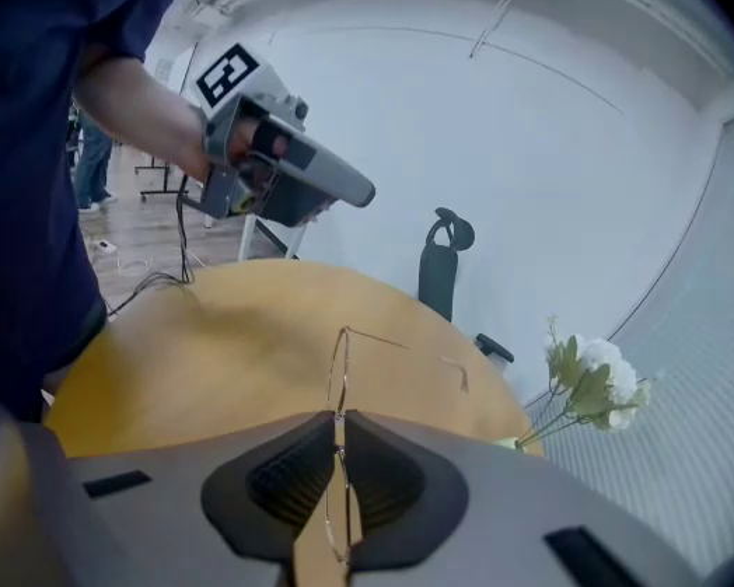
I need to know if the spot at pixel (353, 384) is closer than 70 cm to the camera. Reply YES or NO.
YES
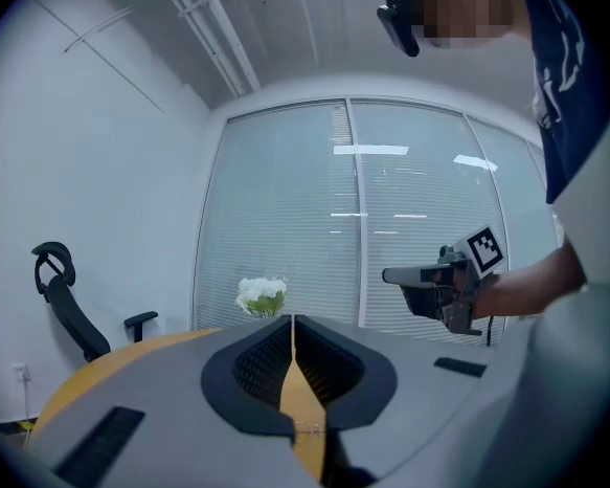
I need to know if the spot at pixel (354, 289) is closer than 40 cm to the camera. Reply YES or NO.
NO
